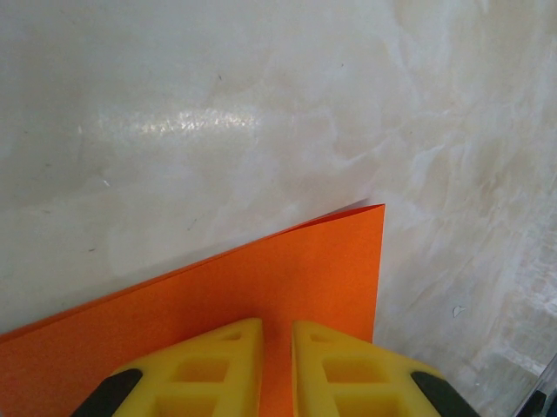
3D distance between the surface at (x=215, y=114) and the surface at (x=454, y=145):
10.5 centimeters.
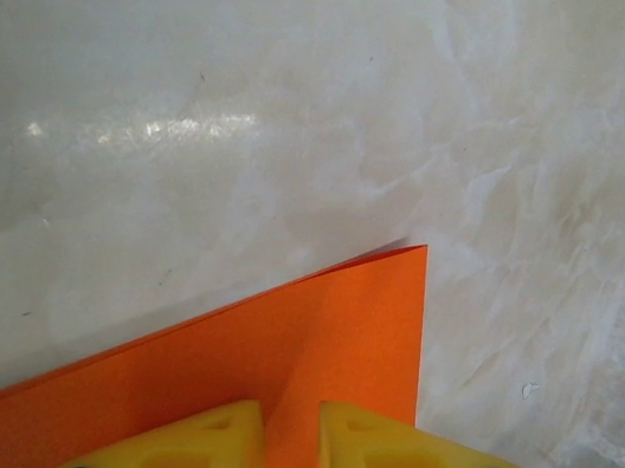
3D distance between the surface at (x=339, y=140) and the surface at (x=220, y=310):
3.8 centimeters.
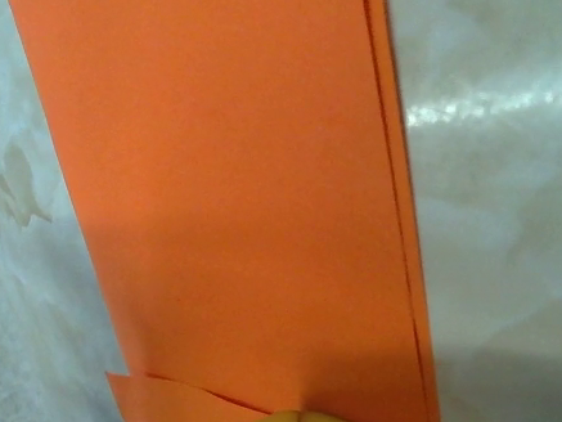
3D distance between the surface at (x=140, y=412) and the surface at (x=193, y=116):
9.6 centimeters.
